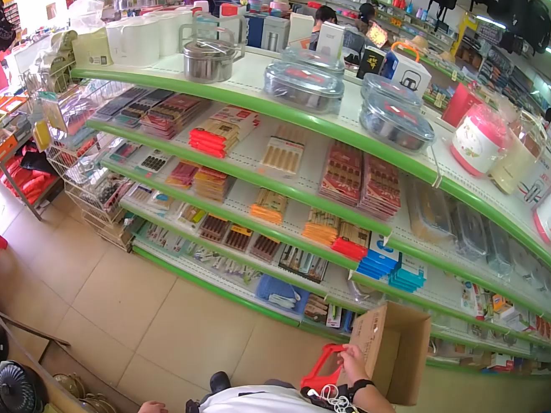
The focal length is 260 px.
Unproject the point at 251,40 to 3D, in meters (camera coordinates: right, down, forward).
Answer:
(-0.066, -0.613, 0.801)

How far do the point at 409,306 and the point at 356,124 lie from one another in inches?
43.43

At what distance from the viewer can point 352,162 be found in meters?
0.793

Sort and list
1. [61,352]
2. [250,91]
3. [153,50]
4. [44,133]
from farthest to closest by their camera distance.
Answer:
[61,352]
[44,133]
[153,50]
[250,91]

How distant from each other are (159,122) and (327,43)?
2.033 ft

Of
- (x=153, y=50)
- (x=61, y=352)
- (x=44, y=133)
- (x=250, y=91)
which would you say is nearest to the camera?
(x=250, y=91)

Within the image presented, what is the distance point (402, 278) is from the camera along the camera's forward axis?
0.909 metres

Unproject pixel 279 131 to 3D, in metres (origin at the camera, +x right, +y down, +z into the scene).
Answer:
(0.018, -0.262, 0.878)

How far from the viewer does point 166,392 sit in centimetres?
114.0

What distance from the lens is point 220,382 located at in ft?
4.081

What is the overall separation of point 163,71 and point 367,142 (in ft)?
1.899

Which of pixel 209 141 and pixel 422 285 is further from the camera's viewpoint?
pixel 422 285

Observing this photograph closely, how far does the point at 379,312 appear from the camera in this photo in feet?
3.219

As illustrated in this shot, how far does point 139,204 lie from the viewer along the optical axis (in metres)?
1.257

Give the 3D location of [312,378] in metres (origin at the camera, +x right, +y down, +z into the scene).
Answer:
(0.255, 1.009, 1.266)

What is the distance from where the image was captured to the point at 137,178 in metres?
0.997

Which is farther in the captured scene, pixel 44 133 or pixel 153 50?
pixel 44 133

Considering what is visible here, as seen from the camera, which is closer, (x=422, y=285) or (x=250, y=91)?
(x=250, y=91)

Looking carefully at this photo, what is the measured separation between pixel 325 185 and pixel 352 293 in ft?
2.369

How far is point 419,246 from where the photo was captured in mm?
757

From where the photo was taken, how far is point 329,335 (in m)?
1.461

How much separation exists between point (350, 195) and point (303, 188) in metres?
0.140

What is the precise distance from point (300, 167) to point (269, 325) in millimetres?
1080
